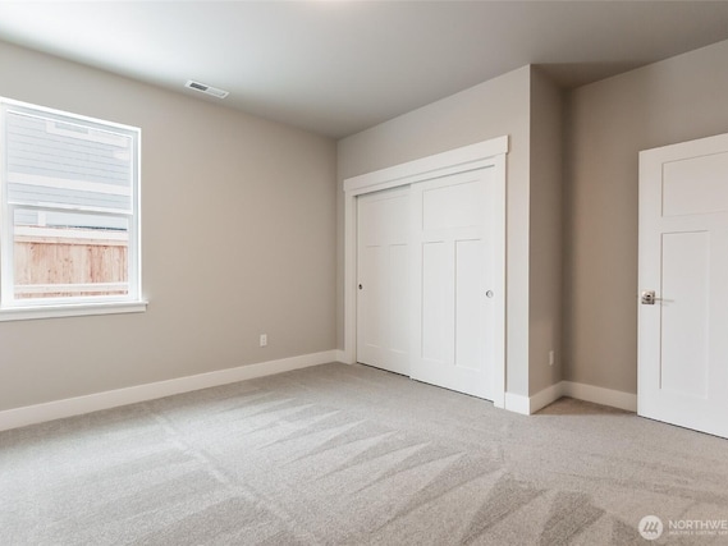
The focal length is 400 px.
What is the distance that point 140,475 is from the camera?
209 cm

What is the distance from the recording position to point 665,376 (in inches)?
115

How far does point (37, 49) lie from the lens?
269cm

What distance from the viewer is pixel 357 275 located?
461cm

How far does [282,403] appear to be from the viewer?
127 inches

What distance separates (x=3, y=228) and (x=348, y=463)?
9.24ft

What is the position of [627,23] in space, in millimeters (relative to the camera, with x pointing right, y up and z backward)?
(1654, 1571, -2570)

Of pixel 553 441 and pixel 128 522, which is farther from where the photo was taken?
pixel 553 441

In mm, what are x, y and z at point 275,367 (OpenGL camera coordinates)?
(-938, -1000, -4137)

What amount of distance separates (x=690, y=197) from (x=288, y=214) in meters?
3.39

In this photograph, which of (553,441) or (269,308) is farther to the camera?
(269,308)

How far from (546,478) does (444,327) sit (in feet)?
5.71

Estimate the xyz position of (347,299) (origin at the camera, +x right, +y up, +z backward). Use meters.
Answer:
(-0.20, -0.32, -4.63)

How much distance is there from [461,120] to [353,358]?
276 centimetres

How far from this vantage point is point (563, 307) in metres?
3.53

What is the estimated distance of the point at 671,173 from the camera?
2.90 meters

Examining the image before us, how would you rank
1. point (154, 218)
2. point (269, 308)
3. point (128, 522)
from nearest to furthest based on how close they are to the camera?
point (128, 522) → point (154, 218) → point (269, 308)

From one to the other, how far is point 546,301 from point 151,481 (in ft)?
9.93

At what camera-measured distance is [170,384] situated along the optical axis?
3.39 metres

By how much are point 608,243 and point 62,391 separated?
173 inches

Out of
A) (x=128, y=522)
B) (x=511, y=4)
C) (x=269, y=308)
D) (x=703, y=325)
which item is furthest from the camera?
(x=269, y=308)

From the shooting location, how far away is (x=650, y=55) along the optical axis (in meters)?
2.96

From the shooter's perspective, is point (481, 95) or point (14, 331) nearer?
point (14, 331)
